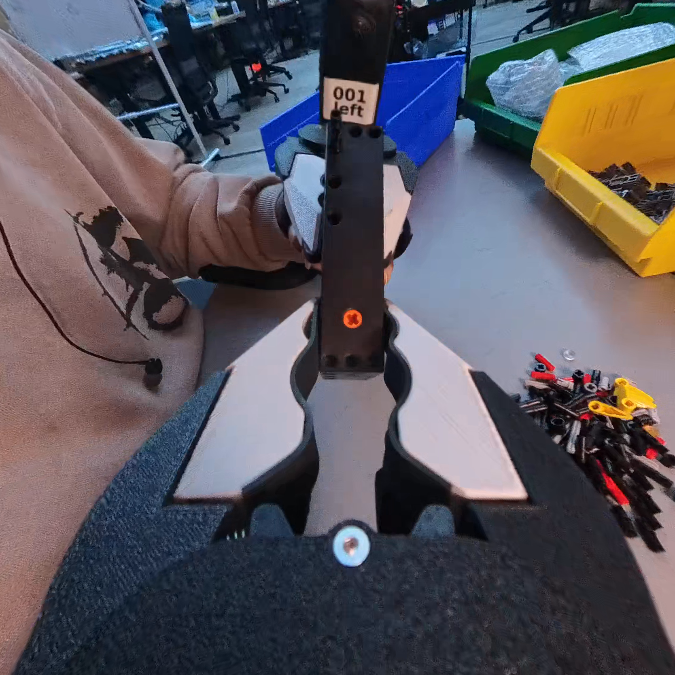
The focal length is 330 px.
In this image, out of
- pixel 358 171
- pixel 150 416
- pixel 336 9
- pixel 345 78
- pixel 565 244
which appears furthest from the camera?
pixel 565 244

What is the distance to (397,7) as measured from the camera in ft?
6.594

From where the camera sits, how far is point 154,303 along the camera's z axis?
0.301 m

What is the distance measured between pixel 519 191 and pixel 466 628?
478mm

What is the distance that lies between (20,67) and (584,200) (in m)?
0.489

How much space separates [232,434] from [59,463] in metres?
0.184

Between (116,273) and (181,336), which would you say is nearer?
(116,273)

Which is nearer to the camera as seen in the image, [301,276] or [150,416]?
[150,416]

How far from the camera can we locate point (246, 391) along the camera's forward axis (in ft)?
0.289

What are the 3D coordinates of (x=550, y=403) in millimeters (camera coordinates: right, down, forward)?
(145, 45, 214)

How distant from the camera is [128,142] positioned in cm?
33.6

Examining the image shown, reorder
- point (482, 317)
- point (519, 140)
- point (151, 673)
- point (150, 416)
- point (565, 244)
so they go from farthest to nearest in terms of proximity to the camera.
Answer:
point (519, 140), point (565, 244), point (482, 317), point (150, 416), point (151, 673)

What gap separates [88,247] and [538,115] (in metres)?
0.527

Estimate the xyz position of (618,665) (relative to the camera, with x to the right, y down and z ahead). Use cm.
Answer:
(3.5, 4.1, 3.9)

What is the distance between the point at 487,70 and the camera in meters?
0.498

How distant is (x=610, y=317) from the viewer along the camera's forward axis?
0.255 m

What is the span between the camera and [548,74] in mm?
371

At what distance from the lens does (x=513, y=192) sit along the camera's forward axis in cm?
40.4

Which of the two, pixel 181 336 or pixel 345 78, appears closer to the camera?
pixel 345 78

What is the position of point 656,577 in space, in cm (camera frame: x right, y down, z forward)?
(16.0, 12.0, 15.5)

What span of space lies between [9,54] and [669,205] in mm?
575

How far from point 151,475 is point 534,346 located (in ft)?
0.893

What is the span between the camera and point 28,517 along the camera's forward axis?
174 millimetres
